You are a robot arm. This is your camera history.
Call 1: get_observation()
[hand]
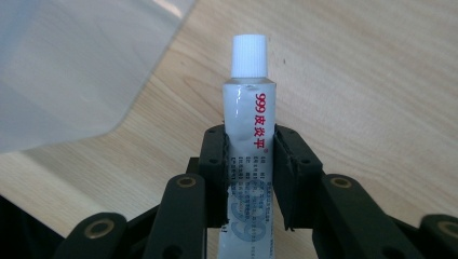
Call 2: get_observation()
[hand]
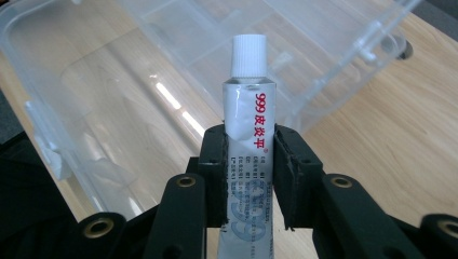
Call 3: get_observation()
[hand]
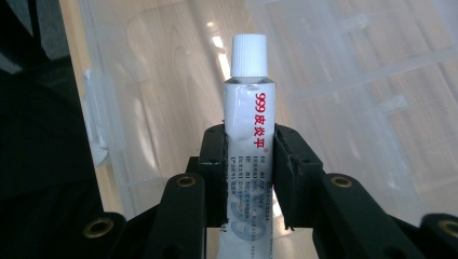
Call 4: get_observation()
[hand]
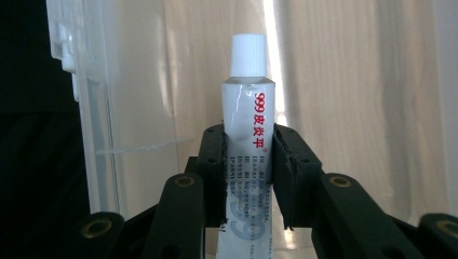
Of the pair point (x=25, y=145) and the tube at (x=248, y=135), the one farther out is point (x=25, y=145).
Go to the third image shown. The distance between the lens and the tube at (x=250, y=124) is 9.2 cm.
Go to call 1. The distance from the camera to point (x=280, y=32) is 13.9 cm.
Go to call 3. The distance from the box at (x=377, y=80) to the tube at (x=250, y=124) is 26.8 cm.
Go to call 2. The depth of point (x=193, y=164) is 9.0 cm.
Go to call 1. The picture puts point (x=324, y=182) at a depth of 7.1 cm.
